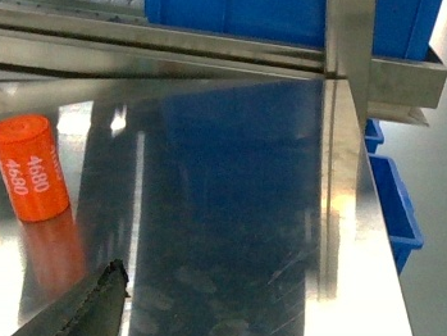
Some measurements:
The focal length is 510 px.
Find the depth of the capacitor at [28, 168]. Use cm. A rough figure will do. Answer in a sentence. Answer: The range from the camera to the capacitor at [28, 168] is 42 centimeters.
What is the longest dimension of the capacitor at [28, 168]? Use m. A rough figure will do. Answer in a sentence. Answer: The physical length of the capacitor at [28, 168] comes to roughly 0.10 meters.
